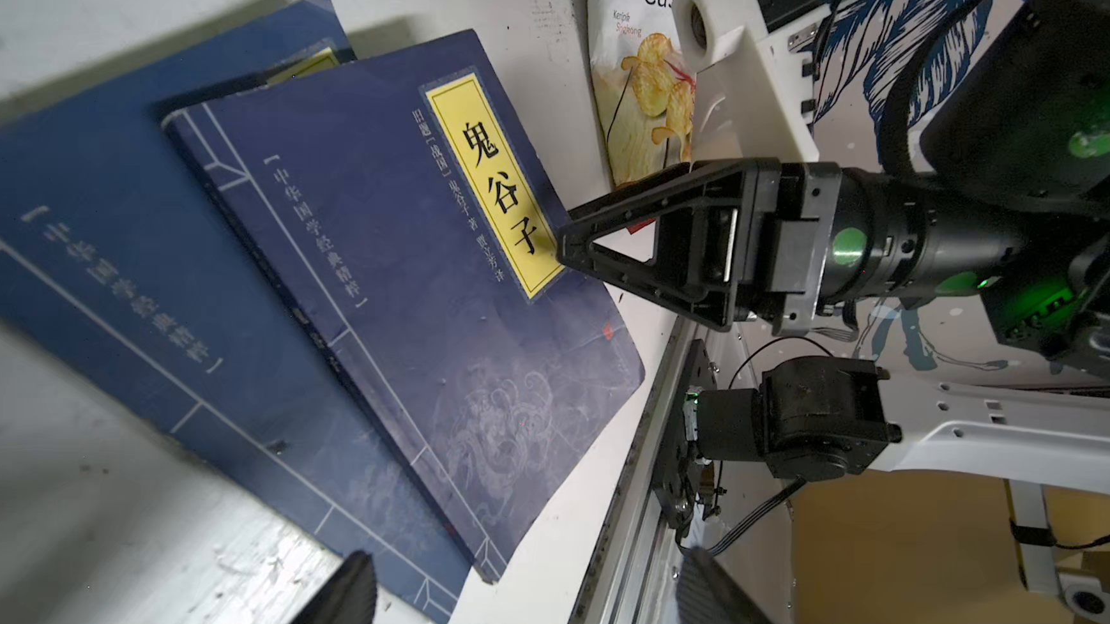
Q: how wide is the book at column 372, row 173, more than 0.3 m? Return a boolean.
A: False
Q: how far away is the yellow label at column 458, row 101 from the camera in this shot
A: Approximately 0.182 m.
